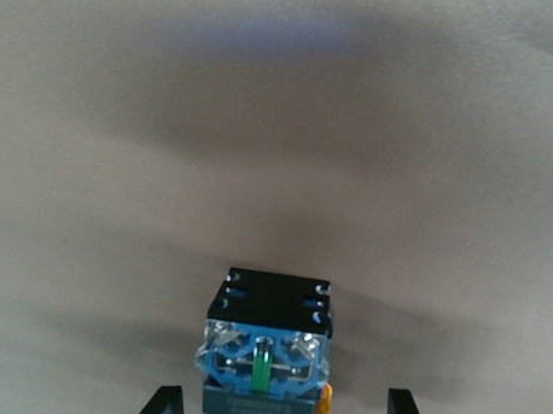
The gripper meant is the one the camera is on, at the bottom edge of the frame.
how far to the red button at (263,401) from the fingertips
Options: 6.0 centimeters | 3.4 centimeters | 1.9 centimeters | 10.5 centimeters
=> 3.4 centimeters
